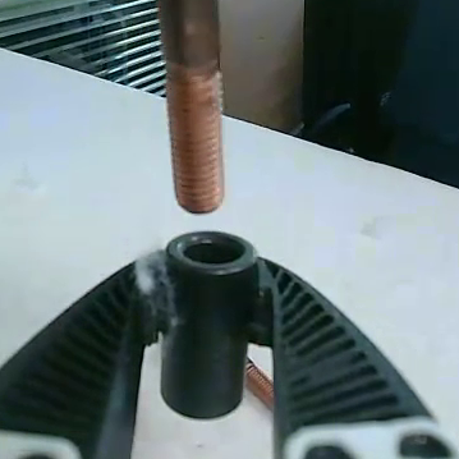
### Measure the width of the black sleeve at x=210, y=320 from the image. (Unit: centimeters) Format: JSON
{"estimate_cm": 1.8}

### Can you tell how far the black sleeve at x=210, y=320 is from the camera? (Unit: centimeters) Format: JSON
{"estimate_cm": 11.6}

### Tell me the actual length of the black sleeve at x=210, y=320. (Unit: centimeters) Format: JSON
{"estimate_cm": 4.0}

